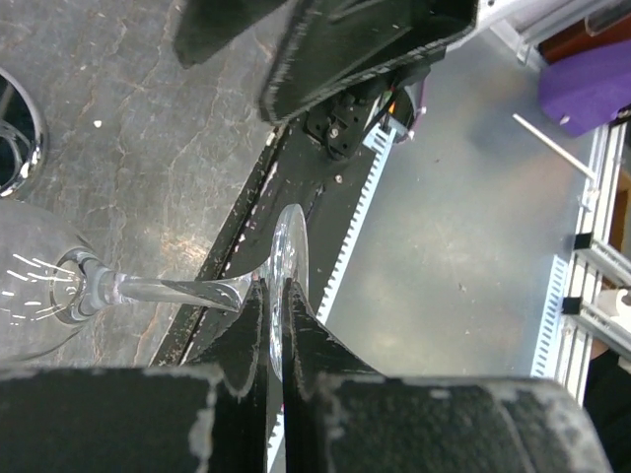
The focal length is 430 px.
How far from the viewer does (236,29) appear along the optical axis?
18.1 cm

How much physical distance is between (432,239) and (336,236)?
145 mm

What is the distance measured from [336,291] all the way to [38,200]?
308mm

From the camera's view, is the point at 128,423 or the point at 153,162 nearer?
the point at 128,423

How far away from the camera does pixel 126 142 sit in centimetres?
39.4

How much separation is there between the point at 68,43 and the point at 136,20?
0.236 ft

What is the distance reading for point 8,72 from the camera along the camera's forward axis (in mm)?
339

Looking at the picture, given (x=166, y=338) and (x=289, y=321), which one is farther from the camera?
(x=166, y=338)

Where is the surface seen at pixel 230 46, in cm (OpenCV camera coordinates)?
(-9.4, -20.9, 46.3)

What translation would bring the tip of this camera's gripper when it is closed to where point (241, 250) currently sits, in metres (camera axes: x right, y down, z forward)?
(-0.064, -0.004, 0.286)

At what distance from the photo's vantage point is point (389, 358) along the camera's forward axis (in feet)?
1.658

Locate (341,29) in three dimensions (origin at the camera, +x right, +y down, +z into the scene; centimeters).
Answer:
(0.8, -6.5, 13.5)

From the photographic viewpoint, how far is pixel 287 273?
0.150m

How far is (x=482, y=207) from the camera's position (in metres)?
0.621

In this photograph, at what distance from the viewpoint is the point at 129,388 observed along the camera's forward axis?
0.032 m

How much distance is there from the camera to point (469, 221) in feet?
1.979

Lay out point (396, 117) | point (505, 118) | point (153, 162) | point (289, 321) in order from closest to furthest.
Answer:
point (289, 321) → point (153, 162) → point (396, 117) → point (505, 118)

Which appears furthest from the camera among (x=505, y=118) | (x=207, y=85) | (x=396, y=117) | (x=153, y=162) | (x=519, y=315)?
(x=505, y=118)

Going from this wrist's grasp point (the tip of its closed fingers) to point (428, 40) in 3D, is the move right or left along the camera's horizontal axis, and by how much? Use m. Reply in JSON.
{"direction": "right", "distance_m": 0.052}

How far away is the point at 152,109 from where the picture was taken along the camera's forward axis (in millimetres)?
411

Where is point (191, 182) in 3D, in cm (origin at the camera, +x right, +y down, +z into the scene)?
(-12.4, -5.4, 42.0)

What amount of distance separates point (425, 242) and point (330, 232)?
141mm

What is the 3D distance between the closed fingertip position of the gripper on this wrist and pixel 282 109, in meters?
0.061

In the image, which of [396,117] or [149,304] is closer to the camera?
[149,304]

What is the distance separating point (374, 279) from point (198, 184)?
0.754 feet

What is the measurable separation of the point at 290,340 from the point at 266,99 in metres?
0.079

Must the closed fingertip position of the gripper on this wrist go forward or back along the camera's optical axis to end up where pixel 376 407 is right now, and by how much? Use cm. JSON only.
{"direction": "back", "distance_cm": 11.6}
